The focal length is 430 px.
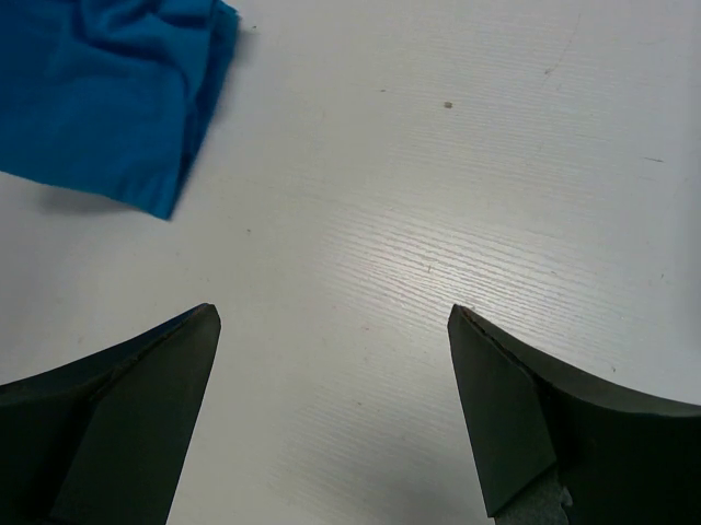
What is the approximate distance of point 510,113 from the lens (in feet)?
1.023

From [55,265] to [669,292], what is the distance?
50.7 cm

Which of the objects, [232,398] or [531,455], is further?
[232,398]

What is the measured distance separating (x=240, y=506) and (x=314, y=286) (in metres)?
0.170

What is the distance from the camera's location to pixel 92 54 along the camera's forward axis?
1.076 ft

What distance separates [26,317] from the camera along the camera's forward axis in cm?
41.0

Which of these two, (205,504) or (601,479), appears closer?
(601,479)

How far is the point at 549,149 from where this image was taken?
29.8cm

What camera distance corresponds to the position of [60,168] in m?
0.350

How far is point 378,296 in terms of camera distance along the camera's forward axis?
12.30 inches

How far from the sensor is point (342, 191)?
1.110 ft

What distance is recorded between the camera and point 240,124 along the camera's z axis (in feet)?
1.254

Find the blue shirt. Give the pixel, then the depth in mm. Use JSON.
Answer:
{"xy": [110, 93], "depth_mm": 343}

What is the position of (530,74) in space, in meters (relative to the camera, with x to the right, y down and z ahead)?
(0.133, -0.143, 0.313)

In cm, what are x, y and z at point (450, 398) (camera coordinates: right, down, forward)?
(6.6, 8.6, 28.3)

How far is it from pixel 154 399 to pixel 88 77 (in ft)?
1.105

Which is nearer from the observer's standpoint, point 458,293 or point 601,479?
point 601,479

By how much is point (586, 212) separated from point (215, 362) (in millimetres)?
292
